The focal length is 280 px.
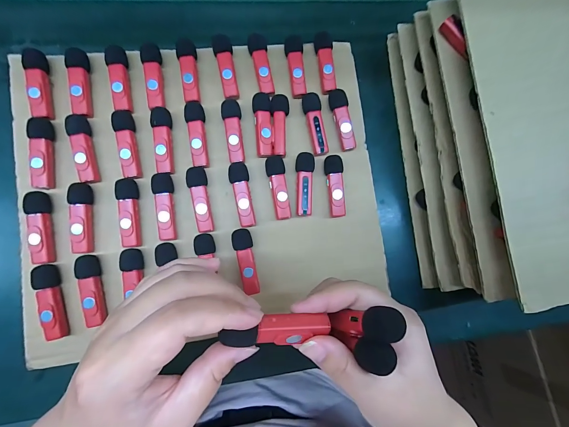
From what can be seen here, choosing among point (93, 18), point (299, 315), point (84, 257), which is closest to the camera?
point (299, 315)

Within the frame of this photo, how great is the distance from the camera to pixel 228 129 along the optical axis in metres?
0.29

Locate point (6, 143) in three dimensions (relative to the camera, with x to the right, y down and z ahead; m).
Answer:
(-0.263, -0.066, 0.269)

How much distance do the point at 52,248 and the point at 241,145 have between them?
20.1cm

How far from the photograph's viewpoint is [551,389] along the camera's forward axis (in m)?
0.55

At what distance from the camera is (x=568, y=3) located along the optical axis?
26.8cm

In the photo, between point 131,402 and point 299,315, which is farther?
point 299,315

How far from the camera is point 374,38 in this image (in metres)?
0.33

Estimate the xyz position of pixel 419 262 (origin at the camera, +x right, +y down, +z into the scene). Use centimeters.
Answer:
(15.0, 5.4, 31.4)

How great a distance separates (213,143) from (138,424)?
9.48 inches

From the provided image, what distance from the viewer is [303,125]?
310 mm

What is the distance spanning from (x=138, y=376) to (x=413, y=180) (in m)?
0.30

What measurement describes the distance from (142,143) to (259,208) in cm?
13.7

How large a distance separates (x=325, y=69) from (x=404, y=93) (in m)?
0.09

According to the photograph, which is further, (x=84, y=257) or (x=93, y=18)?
(x=93, y=18)

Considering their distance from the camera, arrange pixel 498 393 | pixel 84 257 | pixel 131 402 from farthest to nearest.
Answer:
1. pixel 498 393
2. pixel 84 257
3. pixel 131 402

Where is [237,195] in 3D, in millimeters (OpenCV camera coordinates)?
(-46, -17, 279)

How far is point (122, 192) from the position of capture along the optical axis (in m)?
0.27

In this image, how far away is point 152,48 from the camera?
0.930 feet

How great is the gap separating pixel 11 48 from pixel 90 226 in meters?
0.19

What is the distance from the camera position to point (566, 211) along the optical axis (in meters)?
0.25

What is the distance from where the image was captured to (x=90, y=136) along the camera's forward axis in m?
0.28

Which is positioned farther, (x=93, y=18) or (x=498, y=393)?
(x=498, y=393)
